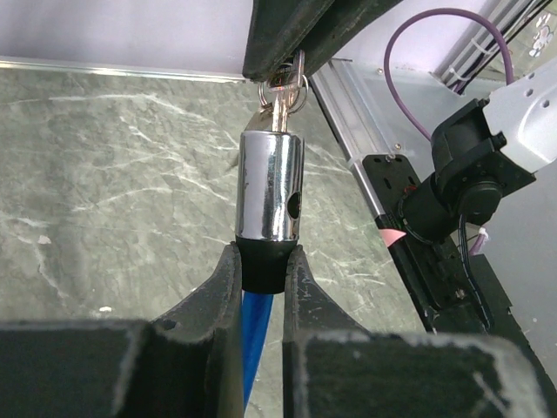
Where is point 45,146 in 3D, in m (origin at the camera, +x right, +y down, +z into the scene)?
(-0.209, -0.056, 0.341)

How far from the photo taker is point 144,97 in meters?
0.412

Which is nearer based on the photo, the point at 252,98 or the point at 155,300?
the point at 155,300

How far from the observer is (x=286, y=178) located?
0.133m

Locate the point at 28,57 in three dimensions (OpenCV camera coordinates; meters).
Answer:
(-0.281, -0.171, 0.425)

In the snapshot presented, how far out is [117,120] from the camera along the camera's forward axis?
15.09 inches

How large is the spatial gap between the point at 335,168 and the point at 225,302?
375mm

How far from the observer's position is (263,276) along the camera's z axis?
13.1cm

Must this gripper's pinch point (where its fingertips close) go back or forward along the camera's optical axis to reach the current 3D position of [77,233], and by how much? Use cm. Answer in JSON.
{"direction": "forward", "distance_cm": 15.8}

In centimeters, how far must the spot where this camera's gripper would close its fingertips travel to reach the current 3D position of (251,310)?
3.0

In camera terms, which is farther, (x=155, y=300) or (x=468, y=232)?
(x=468, y=232)

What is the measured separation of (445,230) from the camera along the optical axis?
1.286 feet

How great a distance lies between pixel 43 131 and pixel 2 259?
129 millimetres

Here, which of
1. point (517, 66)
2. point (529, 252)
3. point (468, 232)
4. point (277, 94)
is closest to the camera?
point (277, 94)

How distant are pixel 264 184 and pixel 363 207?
314 millimetres

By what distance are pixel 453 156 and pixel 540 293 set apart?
0.817 ft

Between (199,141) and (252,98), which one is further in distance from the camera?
(252,98)

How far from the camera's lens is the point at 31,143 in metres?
0.338

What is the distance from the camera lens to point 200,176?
379 millimetres

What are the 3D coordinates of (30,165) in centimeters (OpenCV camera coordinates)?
(-21.4, -3.7, 32.6)

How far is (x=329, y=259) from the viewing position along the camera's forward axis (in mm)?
375

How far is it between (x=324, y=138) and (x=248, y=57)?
0.334 m

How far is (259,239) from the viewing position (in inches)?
5.20

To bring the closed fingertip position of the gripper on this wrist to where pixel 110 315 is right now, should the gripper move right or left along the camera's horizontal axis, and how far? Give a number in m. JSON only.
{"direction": "left", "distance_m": 0.123}

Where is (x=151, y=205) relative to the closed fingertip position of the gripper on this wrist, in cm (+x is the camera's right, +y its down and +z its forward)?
(-11.2, -2.2, 19.4)

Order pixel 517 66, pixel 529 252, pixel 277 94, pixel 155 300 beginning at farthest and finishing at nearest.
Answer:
pixel 517 66 > pixel 529 252 > pixel 155 300 > pixel 277 94

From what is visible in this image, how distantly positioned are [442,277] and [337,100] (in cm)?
27.4
